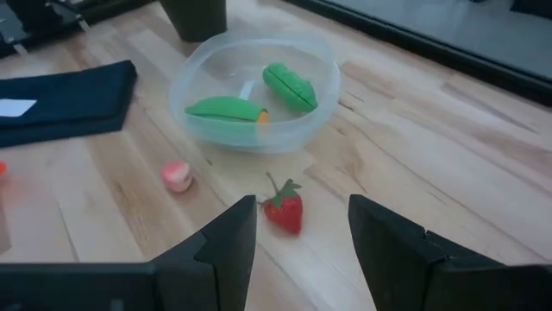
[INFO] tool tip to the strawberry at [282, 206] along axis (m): 0.097
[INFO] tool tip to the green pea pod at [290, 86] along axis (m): 0.219
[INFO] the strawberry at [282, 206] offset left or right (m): 0.006 left
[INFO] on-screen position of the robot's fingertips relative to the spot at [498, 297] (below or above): above
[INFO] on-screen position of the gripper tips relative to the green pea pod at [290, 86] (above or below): below
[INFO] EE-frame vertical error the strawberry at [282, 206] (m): 0.059 down
